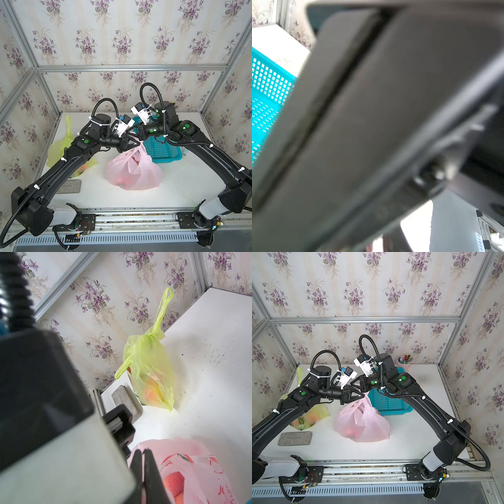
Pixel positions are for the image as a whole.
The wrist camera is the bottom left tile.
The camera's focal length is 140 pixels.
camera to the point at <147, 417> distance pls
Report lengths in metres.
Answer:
approximately 0.502 metres
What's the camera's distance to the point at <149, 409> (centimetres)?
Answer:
approximately 51.3 centimetres
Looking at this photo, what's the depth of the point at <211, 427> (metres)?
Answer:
approximately 0.363 metres
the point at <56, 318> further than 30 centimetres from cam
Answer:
yes
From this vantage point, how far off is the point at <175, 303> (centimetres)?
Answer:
approximately 66.6 centimetres
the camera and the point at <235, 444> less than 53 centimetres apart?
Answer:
yes
